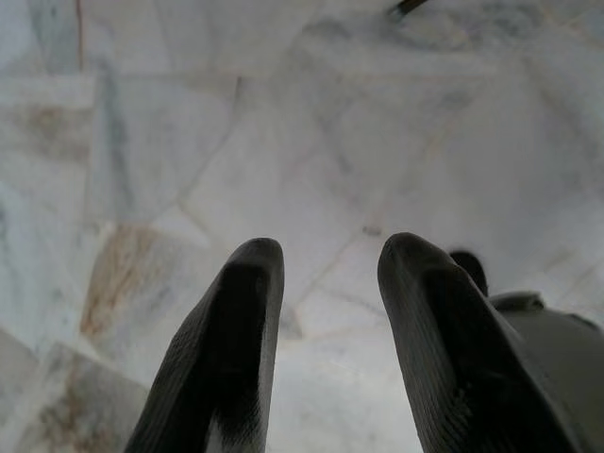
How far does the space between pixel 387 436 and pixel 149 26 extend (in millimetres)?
953

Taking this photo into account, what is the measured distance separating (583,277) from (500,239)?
5.17 inches

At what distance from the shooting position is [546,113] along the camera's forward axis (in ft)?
1.962

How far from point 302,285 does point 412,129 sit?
333 mm

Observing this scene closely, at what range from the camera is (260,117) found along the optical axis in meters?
0.730

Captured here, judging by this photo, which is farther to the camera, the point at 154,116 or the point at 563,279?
the point at 154,116

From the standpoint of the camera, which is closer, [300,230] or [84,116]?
[300,230]

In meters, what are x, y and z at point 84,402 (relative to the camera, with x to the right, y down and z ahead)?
(-0.495, 0.401, 0.857)

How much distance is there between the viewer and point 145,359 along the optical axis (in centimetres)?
80.7

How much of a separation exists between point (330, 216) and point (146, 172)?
1.369 feet

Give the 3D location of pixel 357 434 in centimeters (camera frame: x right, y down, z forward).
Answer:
(9.3, 37.3, 67.5)

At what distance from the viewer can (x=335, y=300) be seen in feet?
2.243

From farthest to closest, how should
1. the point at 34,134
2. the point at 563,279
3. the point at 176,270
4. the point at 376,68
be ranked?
the point at 34,134 → the point at 176,270 → the point at 376,68 → the point at 563,279

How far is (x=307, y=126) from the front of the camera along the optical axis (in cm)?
69.9

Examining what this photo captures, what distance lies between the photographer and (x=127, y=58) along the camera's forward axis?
0.850 metres

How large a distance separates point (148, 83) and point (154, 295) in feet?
1.503

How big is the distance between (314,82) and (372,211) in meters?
0.257

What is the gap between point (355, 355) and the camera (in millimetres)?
675

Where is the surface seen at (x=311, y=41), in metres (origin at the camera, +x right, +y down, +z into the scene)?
(0.013, -0.334, 0.700)

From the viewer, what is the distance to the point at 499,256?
61.3 centimetres

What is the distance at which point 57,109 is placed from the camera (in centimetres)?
89.3

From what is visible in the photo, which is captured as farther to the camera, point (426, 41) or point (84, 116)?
point (84, 116)

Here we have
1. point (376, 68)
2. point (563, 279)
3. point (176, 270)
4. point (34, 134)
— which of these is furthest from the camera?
point (34, 134)
